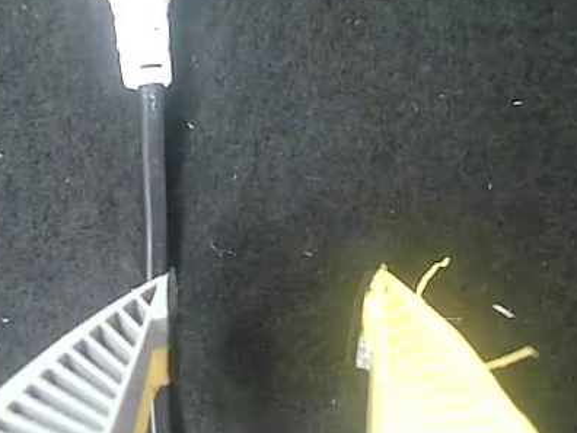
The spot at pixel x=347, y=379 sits 13.8 cm from the camera.
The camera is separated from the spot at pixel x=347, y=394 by 13.7 cm.
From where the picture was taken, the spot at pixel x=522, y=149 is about 14.0 cm away.
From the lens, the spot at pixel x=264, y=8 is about 13.9 cm away.
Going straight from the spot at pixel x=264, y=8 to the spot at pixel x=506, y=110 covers 5.5 cm.
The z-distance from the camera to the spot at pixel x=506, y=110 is 14.0 cm.
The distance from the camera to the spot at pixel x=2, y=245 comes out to 14.0 cm.
